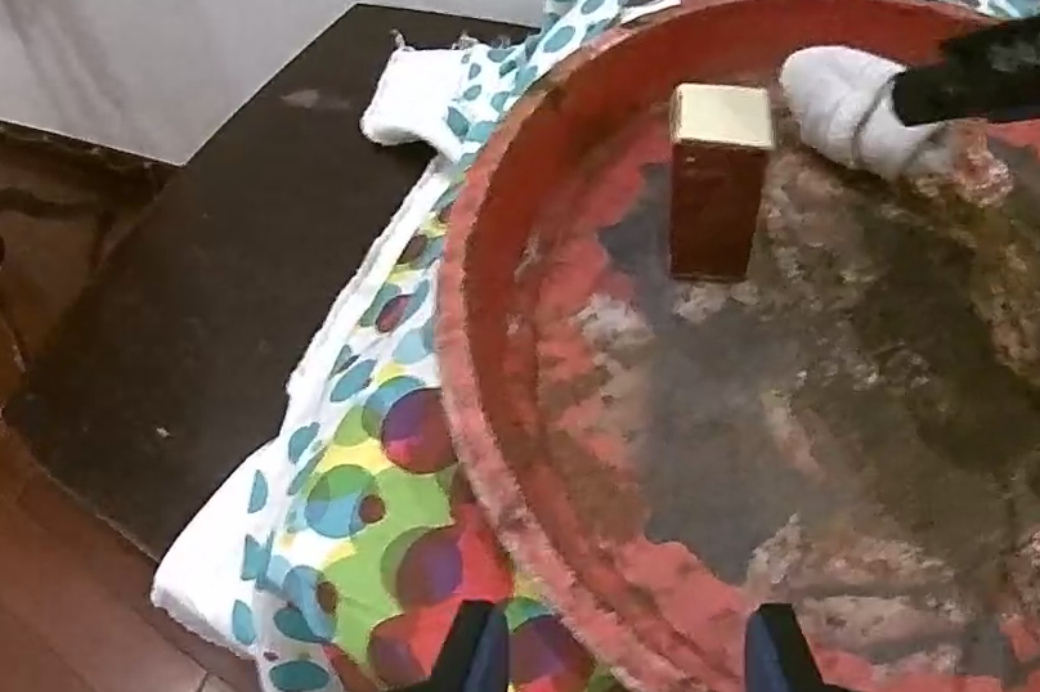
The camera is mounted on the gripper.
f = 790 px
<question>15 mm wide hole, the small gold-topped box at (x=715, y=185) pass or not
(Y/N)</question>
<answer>N</answer>
